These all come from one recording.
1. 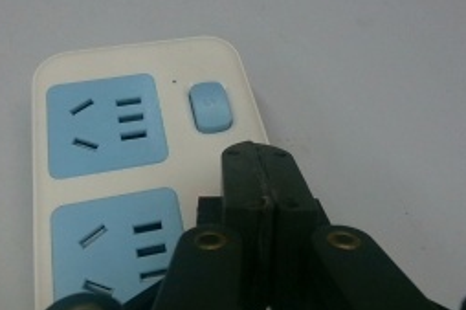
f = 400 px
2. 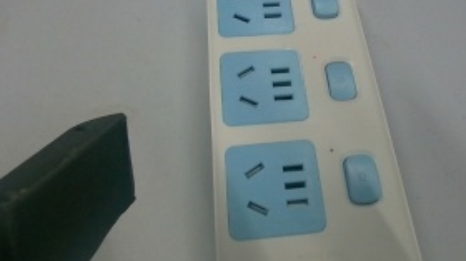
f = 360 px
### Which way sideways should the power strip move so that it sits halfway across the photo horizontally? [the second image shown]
Left.

